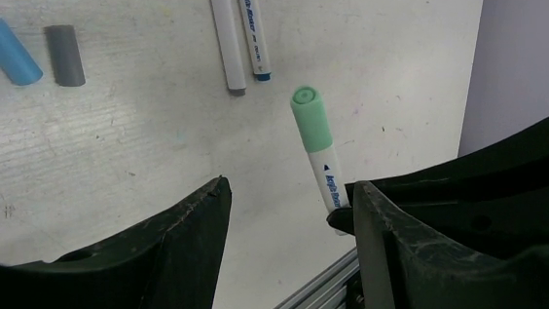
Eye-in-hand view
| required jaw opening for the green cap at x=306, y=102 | 1.2 cm |
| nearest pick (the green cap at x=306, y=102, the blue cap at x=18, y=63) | the green cap |
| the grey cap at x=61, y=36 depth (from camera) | 19.0 cm |
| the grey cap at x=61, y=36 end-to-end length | 3.0 cm |
